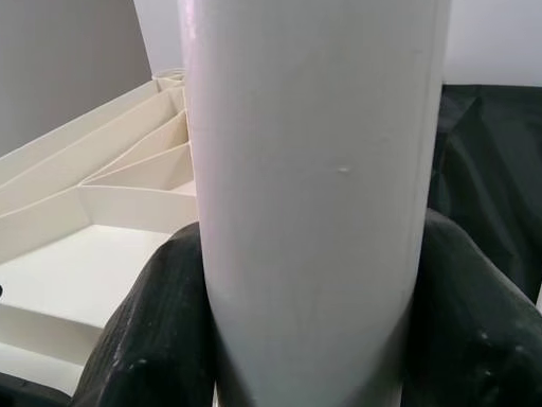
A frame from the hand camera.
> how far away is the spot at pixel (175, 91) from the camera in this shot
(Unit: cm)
I'd say 51.5 centimetres.
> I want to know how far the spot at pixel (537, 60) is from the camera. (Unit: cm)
Around 40.8 centimetres.
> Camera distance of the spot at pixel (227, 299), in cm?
It's 6.3 centimetres away.
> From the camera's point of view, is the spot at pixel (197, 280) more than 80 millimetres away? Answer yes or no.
no
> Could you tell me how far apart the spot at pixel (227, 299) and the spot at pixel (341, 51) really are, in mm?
It comes to 38 millimetres.
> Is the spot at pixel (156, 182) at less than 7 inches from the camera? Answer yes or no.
no
